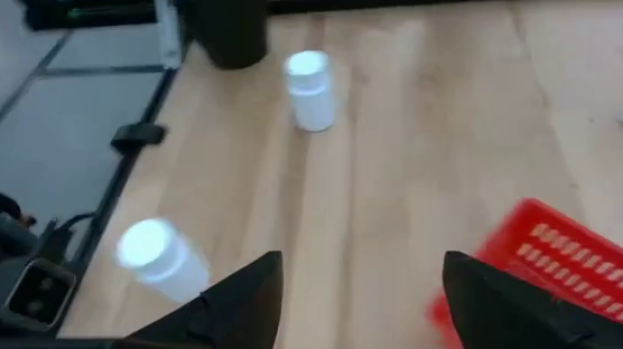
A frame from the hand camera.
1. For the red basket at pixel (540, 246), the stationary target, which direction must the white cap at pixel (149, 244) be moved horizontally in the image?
right
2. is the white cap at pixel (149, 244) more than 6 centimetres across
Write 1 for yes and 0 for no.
0
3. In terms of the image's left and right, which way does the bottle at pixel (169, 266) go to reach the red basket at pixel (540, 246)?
right
